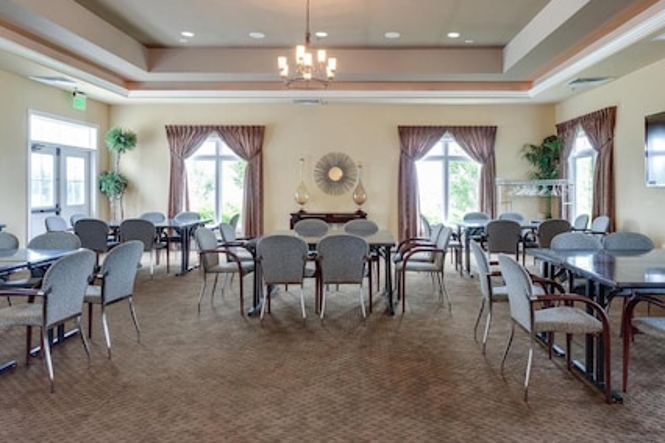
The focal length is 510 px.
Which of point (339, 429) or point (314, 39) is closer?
point (339, 429)

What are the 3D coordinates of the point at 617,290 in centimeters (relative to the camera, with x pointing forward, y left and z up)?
(290, -168, -41)

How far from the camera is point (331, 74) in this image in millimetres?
5989

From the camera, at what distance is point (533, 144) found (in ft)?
33.1

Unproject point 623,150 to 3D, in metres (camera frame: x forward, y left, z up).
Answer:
(7.48, -4.50, 1.10)

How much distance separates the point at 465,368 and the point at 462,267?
4377 mm

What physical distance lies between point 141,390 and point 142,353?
2.54 ft

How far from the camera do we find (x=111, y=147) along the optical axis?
10167 mm

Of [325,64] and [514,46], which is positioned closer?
[325,64]

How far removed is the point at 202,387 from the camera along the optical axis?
3409 mm

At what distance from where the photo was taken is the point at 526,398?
3057mm

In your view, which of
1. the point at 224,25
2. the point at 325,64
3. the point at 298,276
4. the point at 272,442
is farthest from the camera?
the point at 224,25

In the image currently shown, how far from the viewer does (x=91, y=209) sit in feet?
33.8

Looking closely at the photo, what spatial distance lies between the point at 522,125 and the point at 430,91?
7.59ft

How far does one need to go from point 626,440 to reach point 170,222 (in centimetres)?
691

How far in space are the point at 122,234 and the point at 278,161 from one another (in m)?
4.01

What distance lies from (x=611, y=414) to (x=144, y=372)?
3014 millimetres

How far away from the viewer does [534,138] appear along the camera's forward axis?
1009cm

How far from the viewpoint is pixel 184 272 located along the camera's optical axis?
305 inches

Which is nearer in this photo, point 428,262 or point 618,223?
point 428,262

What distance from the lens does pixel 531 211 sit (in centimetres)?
1021

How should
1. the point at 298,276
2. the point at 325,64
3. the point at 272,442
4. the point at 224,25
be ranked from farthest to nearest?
the point at 224,25, the point at 325,64, the point at 298,276, the point at 272,442

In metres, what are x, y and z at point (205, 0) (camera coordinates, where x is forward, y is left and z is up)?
(6.00, 1.51, 2.65)
